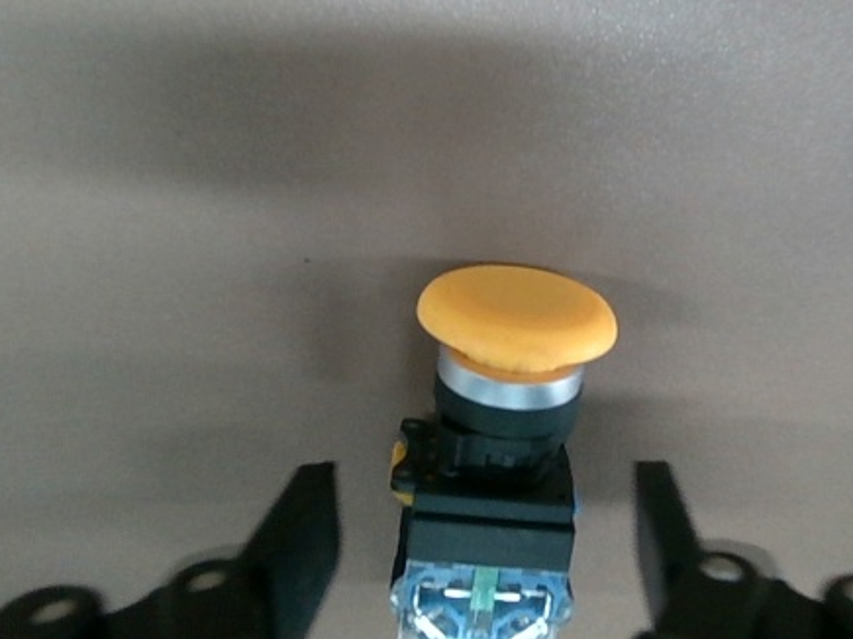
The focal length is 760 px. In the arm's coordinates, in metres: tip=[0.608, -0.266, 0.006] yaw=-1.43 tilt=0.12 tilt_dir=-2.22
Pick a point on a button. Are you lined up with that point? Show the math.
Button: at (501, 440)
Spot straight below the gripper: (484, 494)
Error right in the picture: about 0.003 m
Error up in the picture: about 0.021 m
Picture right, in the arm's axes = (cos(yaw), sin(yaw)) = (cos(-1.43), sin(-1.43)) = (0.140, -0.990)
Picture up, in the arm's axes = (-sin(yaw), cos(yaw)) = (0.990, 0.140)
Move = error right * picture right + error up * picture up = 0.003 * (0.140, -0.990) + 0.021 * (0.990, 0.140) = (0.021, 0.000) m
Goal = tip + move = (0.608, -0.266) + (0.021, 0.000) = (0.629, -0.266) m
Distance to move = sqrt(0.021^2 + 0.000^2) = 0.021 m
Lined up (within 0.02 m)? 0.021 >= 0.02, so no
